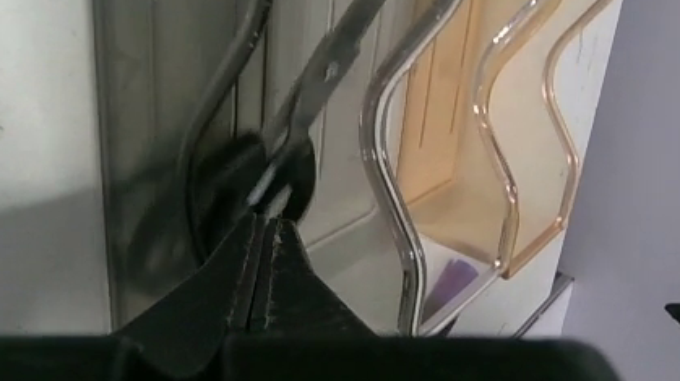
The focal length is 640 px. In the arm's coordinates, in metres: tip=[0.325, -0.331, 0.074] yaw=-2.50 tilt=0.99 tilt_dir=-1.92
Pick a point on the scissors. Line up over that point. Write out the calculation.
Scissors: at (263, 174)
Spot straight below the gripper: (112, 169)
Gap right in the image ≈ 0.034 m
Gap up in the image ≈ -0.006 m
Image right, in the arm's axes = (cos(yaw), sin(yaw)) = (cos(-2.50), sin(-2.50)) = (-0.801, -0.598)
Image up, in the arm's axes = (-sin(yaw), cos(yaw)) = (0.598, -0.801)
Move = gap right · image right + gap up · image up = 0.034 · (-0.801, -0.598) + (-0.006) · (0.598, -0.801) = (-0.031, -0.016) m
Goal = tip + move = (0.325, -0.331) + (-0.031, -0.016) = (0.294, -0.347) m
Distance to move = √((-0.031)² + (-0.016)²) = 0.035 m
Lined up before the move (within 0.02 m)? 0.035 ≥ 0.02, so no
